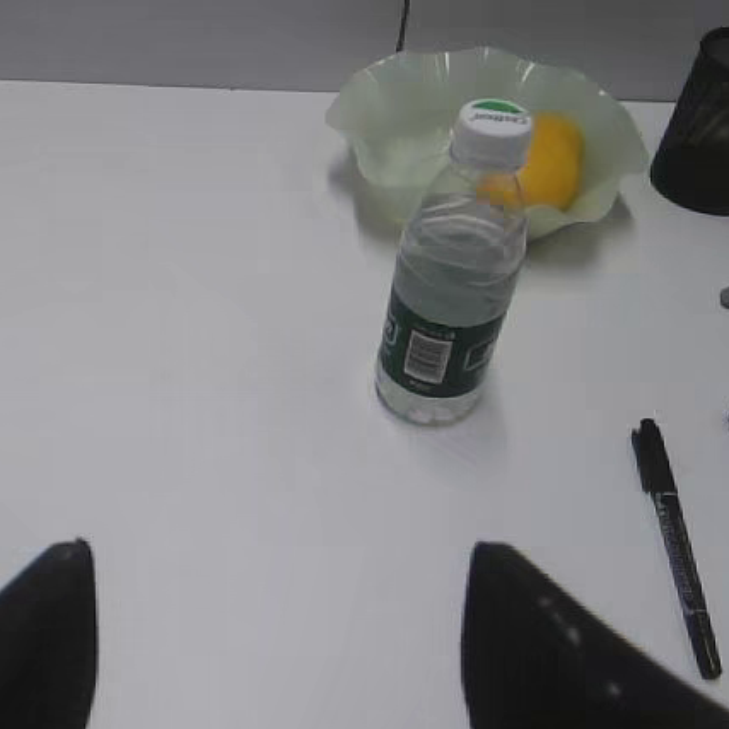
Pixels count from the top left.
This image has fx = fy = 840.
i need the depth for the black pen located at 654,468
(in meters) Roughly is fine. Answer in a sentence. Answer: The camera sees the black pen located at 654,468 at a depth of 0.43 meters.
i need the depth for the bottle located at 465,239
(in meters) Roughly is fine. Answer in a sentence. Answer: The camera sees the bottle located at 465,239 at a depth of 0.38 meters.
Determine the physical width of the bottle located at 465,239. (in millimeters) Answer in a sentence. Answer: The span of the bottle located at 465,239 from edge to edge is 56 millimeters.
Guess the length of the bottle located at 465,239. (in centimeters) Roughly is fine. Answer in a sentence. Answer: At its longest, the bottle located at 465,239 measures roughly 17 centimeters.
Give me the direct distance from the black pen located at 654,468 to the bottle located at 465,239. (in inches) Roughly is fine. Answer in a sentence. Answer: The estimated distance from the bottle located at 465,239 to the black pen located at 654,468 is 6 inches.
